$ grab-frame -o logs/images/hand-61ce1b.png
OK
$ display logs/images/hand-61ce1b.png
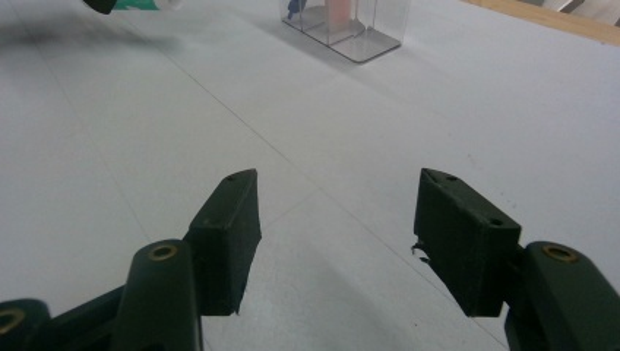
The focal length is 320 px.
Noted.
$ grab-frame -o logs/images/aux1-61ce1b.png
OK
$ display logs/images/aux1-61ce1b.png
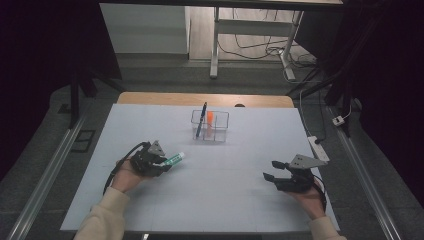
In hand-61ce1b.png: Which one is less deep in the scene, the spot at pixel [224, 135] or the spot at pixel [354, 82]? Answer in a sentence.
Looking at the spot at pixel [224, 135] and the spot at pixel [354, 82], what sits nearer the lens is the spot at pixel [224, 135].
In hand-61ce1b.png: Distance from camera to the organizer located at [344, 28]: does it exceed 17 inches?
no
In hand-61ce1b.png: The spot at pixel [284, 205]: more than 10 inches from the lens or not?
no
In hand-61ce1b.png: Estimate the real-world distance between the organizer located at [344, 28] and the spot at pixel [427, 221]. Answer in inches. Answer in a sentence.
The vector from the organizer located at [344, 28] to the spot at pixel [427, 221] has a length of 8.8 inches.
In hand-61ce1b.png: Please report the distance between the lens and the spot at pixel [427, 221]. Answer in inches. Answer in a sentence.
In camera coordinates, the spot at pixel [427, 221] has a depth of 3.7 inches.
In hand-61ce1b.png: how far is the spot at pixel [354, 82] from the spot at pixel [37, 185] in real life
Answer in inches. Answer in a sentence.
The straight-line distance between the spot at pixel [37, 185] and the spot at pixel [354, 82] is 9.2 inches.
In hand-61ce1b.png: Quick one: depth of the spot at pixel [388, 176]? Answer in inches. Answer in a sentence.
The depth at the spot at pixel [388, 176] is 7.6 inches.
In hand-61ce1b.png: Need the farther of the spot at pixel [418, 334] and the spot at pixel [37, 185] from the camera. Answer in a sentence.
Measured from the camera, the farther of the spot at pixel [418, 334] and the spot at pixel [37, 185] is the spot at pixel [37, 185].
